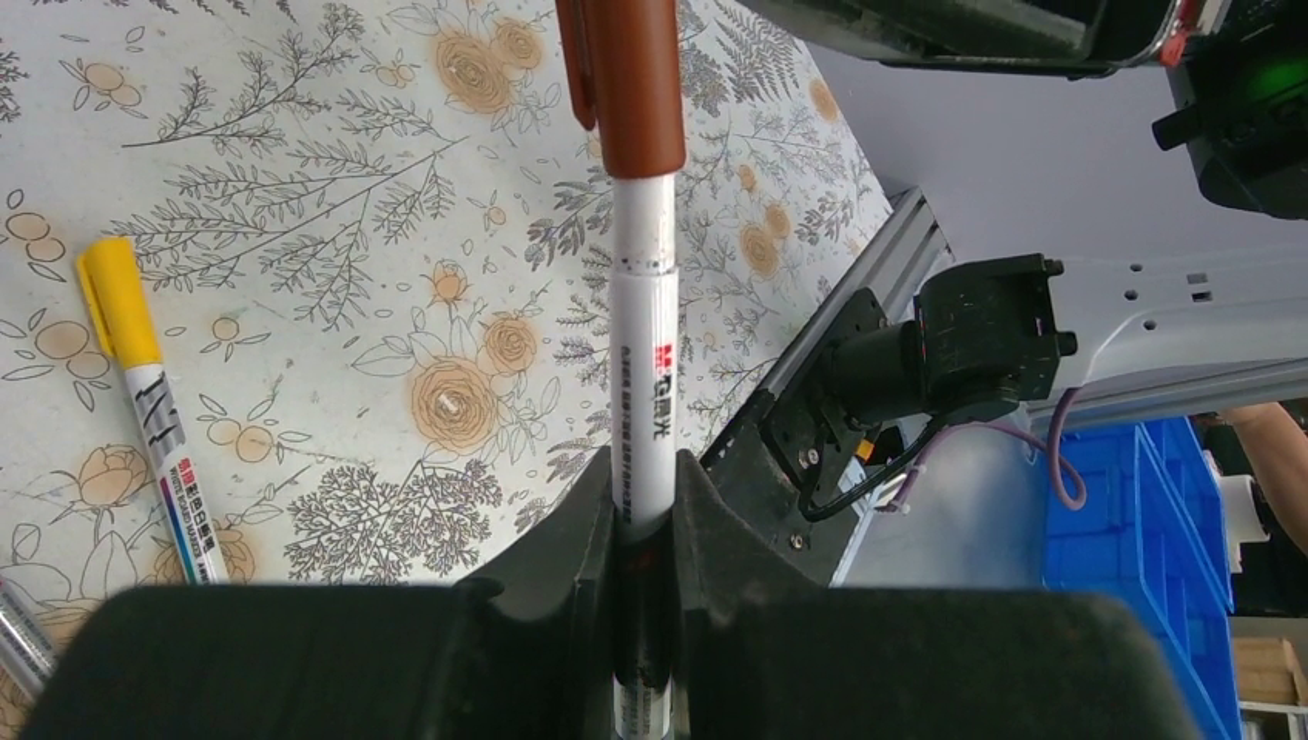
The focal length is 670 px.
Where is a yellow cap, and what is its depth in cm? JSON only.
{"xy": [107, 265], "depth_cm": 20.4}
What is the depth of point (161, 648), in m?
0.032
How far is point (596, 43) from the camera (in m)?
0.079
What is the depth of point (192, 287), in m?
0.227
